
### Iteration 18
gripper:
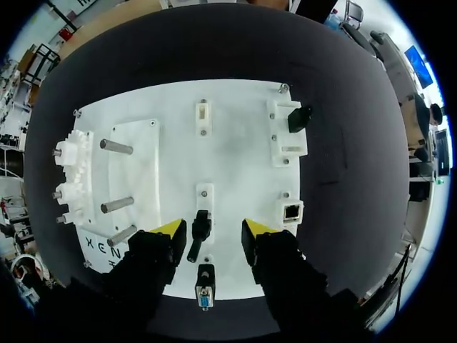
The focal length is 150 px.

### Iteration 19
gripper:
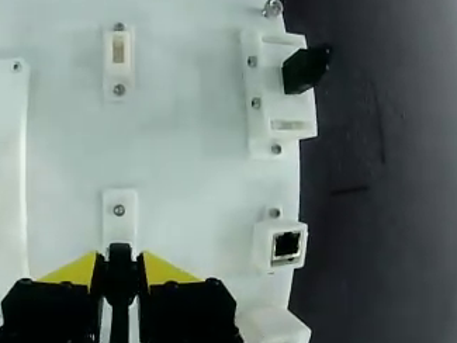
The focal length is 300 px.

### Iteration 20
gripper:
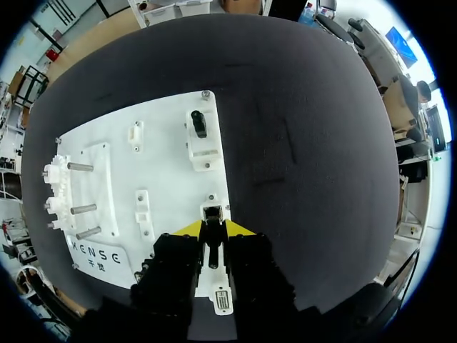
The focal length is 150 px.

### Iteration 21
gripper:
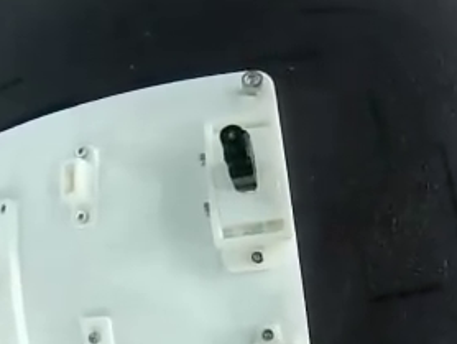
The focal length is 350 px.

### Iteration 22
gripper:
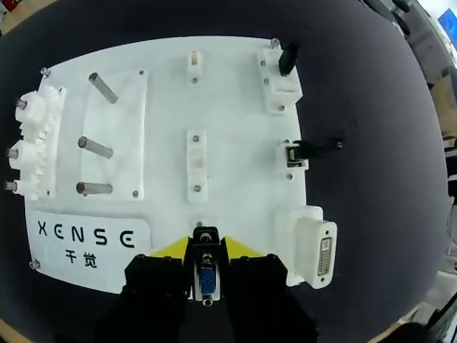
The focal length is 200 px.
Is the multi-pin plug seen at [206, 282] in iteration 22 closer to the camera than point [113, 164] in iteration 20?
Yes.

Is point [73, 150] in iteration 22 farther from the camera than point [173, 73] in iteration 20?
No.

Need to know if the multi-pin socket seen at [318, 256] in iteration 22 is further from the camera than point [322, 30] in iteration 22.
No.

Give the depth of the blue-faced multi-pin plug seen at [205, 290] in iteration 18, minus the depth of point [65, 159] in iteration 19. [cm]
-2.9 cm.

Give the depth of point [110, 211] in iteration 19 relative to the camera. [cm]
12.6 cm.

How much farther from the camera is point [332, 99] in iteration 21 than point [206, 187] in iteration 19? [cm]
2.3 cm.

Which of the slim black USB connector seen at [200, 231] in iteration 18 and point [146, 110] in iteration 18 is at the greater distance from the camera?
Point [146, 110] in iteration 18.

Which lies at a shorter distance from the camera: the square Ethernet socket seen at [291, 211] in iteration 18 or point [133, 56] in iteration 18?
The square Ethernet socket seen at [291, 211] in iteration 18.

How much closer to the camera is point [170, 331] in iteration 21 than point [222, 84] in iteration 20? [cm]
3.5 cm.

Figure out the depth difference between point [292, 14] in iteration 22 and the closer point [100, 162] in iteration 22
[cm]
5.9 cm.

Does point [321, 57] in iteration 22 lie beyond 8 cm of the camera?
Yes.

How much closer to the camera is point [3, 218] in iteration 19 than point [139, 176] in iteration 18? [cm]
2.6 cm.

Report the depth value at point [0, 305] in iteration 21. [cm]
14.3 cm.

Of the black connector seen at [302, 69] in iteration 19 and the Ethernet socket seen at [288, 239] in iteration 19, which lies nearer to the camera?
The black connector.

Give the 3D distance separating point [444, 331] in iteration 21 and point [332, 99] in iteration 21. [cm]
12.6 cm.

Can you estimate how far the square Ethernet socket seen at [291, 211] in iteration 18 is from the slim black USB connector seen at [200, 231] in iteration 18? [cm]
8.1 cm.

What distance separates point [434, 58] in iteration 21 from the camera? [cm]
16.8 cm.

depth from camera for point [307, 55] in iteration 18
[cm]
15.0 cm.

